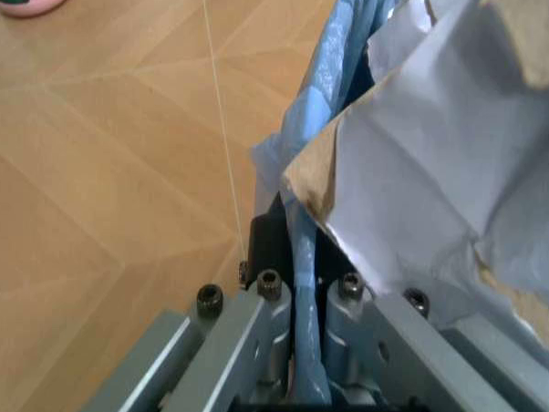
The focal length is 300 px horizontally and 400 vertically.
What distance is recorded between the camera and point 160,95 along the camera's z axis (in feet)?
2.27

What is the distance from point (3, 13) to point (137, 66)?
408mm

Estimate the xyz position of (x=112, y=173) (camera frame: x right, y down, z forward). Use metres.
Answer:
(-0.328, -0.049, 0.592)

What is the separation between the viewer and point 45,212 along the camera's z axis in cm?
54.6

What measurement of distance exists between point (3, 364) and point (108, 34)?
62.2cm

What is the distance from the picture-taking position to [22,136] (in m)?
0.62

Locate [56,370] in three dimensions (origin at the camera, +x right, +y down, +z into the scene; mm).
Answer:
(-329, 187, 439)

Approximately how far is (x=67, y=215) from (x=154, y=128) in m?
0.21

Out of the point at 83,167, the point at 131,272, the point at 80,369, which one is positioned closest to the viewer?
the point at 80,369

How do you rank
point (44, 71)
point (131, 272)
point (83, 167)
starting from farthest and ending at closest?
1. point (44, 71)
2. point (83, 167)
3. point (131, 272)

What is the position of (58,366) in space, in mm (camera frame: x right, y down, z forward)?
(-328, 183, 441)

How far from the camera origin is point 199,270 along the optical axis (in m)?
0.52

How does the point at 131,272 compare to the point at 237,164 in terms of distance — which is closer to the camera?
the point at 131,272

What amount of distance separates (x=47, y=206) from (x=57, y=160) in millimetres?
85

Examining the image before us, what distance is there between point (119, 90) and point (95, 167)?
6.78 inches

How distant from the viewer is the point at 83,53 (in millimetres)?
737

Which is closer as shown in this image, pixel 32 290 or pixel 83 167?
pixel 32 290

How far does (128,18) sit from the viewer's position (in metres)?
0.81

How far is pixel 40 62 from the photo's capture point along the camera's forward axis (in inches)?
28.09

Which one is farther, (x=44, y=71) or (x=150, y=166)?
(x=44, y=71)

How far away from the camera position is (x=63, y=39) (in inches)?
29.75

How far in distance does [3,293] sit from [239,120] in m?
0.49

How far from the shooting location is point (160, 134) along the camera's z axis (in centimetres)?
64.1
